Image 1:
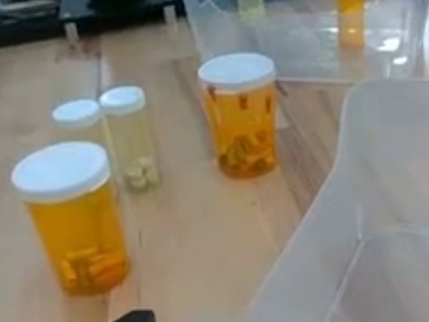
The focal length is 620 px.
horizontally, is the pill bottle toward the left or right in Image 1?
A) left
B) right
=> A) left
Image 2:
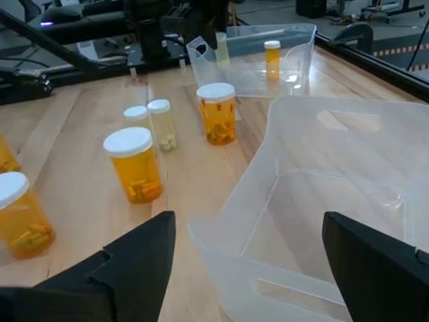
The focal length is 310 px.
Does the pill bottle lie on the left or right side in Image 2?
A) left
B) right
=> A) left
